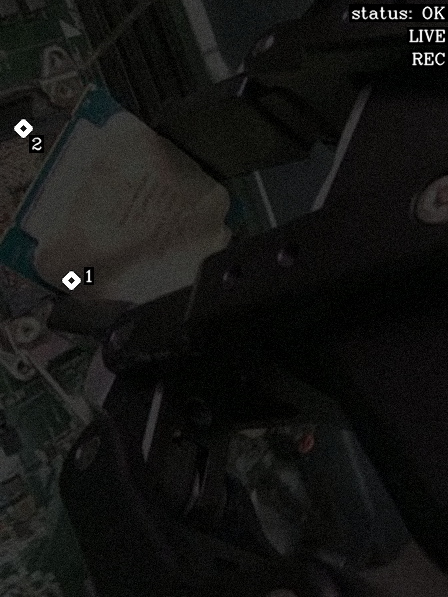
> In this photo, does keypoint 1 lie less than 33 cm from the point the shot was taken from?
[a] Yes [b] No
a
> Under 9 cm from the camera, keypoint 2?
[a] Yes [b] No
b
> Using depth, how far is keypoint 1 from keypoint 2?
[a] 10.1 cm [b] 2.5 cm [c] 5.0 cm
a
